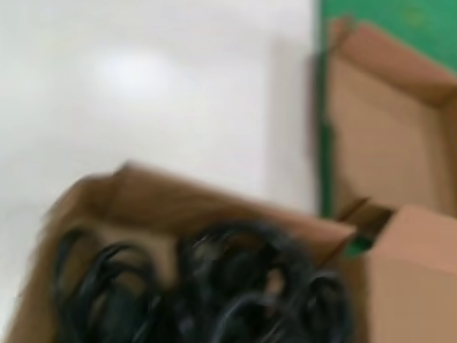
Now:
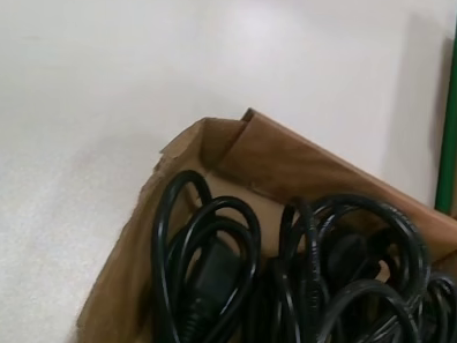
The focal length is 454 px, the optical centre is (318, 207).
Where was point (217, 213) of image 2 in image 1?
[110, 260]
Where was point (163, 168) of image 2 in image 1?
[52, 228]
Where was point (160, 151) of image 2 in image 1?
[47, 213]
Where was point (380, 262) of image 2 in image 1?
[270, 272]
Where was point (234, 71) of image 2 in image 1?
[109, 122]
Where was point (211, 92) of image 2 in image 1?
[90, 147]
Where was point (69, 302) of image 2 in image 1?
out of view
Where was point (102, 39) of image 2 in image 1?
out of view
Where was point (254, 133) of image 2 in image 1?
[132, 183]
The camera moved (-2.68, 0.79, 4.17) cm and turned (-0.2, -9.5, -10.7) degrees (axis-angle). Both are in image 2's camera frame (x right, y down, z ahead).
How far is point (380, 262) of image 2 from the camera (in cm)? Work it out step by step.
Same point in image 1: (270, 272)
Lens distortion: small
Corrected for the turn = (270, 272) rotated by (0.2, 9.5, 10.7) degrees = (334, 267)
Parallax in x = 334 - 380 = -46 px
Pixels from centre = 334 - 318 = 16 px
Depth = (focal length × move right - pixels from centre × move ahead) / parallax = (454 × (-2.68) - 16 × 4.17) / (-46) = (-1216.72 - 66.72) / (-46) = -1283.44 / (-46) = 27.9 cm
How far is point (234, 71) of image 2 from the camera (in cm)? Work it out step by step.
Same point in image 1: (109, 122)
Lens distortion: small
Corrected for the turn = (109, 122) rotated by (0.2, 9.5, 10.7) degrees = (212, 97)
Parallax in y = 97 - 71 = 26 px
Pixels from centre = 97 - 207 = -110 px
Depth = (focal length × move down - pixels from centre × move ahead) / parallax = (454 × 0.79 - (-110) × 4.17) / 26 = (358.66 - (-458.7)) / 26 = 817.36 / 26 = 31.4 cm
